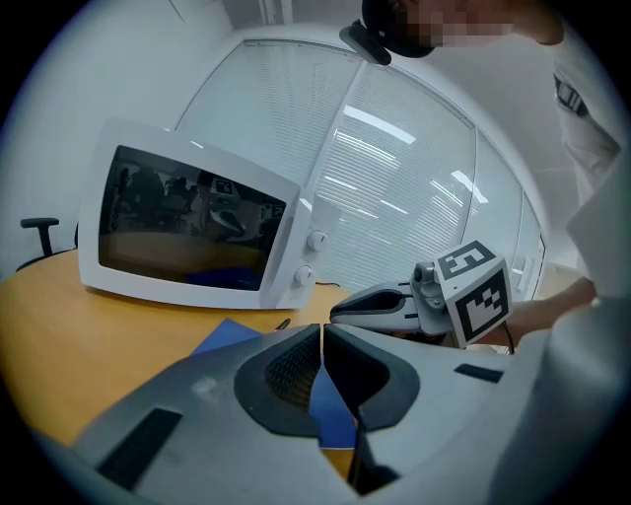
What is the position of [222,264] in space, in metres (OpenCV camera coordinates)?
(-0.146, 0.020, 0.205)

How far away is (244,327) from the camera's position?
0.217 meters

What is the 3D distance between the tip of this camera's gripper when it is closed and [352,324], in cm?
5.6

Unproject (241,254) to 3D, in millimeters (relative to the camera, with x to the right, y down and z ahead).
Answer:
(-120, 5, 219)

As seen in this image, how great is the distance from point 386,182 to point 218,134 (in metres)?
1.037

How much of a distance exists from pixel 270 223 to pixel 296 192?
2.59 inches

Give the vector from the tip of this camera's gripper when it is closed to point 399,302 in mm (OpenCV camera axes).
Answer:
(88, 5, 46)

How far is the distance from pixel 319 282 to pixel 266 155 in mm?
710

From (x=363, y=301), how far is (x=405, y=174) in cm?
88.4

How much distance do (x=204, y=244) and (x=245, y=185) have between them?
0.102 metres

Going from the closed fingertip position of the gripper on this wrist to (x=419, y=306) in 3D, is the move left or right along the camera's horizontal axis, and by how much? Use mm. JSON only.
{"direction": "right", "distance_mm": 100}

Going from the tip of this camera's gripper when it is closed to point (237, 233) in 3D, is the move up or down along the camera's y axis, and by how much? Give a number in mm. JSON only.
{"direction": "up", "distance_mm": 81}

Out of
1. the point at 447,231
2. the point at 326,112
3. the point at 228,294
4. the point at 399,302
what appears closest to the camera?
the point at 399,302

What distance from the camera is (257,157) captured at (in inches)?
27.37

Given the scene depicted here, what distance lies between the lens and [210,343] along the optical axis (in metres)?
0.158

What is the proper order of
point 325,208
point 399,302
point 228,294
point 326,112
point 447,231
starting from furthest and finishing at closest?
point 447,231, point 326,112, point 325,208, point 228,294, point 399,302

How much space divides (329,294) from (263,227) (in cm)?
38.0

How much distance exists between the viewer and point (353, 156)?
716 mm

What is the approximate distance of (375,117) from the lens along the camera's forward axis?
686 mm

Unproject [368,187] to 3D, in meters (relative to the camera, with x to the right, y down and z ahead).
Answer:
(0.272, -0.344, 0.742)

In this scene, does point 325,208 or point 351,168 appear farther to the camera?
point 351,168

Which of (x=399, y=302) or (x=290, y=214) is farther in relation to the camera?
(x=290, y=214)

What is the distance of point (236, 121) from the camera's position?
65.5 cm

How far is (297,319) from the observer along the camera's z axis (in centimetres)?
30.5

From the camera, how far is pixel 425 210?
771 millimetres

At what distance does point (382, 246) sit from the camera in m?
0.785

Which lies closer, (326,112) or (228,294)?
(228,294)
